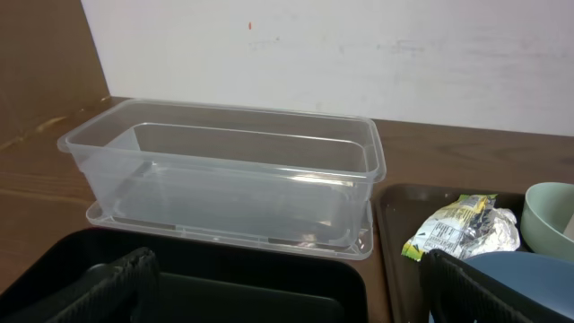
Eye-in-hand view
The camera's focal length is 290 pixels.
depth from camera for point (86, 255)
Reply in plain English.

Looks like 0.280 meters.

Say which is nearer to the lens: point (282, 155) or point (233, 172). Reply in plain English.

Point (233, 172) is nearer the lens.

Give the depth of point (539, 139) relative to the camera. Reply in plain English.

Looks like 0.541 meters.

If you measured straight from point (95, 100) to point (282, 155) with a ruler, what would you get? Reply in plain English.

About 0.529 meters apart.

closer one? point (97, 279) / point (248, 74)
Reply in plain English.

Point (97, 279) is nearer.

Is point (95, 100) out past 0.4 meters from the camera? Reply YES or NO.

YES

